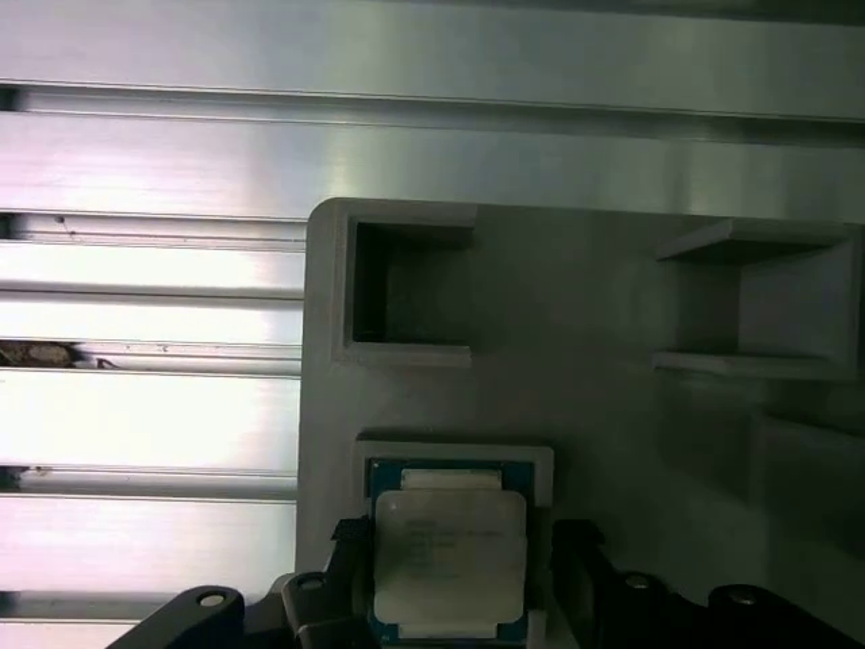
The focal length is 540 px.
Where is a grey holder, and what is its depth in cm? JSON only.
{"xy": [771, 290], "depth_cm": 15.0}
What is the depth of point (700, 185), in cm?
16.9
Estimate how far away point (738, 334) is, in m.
0.164
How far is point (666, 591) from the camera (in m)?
0.109
